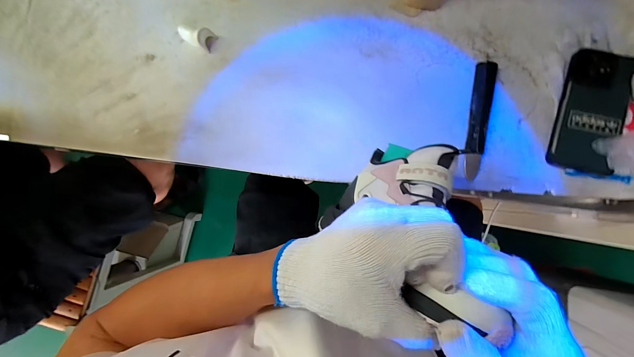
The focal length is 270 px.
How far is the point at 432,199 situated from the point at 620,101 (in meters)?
0.33

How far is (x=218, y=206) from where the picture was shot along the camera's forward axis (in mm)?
1106

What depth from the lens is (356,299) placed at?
195 mm

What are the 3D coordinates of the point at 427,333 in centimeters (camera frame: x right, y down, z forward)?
(8.2, 11.5, 19.9)

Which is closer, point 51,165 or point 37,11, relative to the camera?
point 37,11

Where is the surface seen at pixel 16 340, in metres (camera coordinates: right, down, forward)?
(-0.651, 0.350, 0.582)

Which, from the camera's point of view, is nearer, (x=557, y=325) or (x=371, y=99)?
(x=557, y=325)

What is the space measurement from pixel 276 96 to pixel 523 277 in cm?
35.5

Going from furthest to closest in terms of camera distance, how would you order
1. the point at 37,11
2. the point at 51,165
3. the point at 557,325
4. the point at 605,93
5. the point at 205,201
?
the point at 205,201
the point at 51,165
the point at 37,11
the point at 605,93
the point at 557,325

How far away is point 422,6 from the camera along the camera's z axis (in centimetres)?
40.0

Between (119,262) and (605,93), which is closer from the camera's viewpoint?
(605,93)

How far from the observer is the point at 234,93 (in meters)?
0.40

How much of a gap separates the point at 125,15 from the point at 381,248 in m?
0.53

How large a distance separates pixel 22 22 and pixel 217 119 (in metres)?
0.38

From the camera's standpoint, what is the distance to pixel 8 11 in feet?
1.47

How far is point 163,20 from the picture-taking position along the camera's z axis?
16.48 inches

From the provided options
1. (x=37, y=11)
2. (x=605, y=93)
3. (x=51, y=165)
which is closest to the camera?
(x=605, y=93)

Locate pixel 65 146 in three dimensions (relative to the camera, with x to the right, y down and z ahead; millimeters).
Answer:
(-402, -51, 428)

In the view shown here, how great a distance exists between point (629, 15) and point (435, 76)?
0.884ft

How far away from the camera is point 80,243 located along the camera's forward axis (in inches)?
22.23

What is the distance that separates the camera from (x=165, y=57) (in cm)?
42.0

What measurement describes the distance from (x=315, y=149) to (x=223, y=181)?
2.592 feet

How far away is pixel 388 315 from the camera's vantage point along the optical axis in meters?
0.19
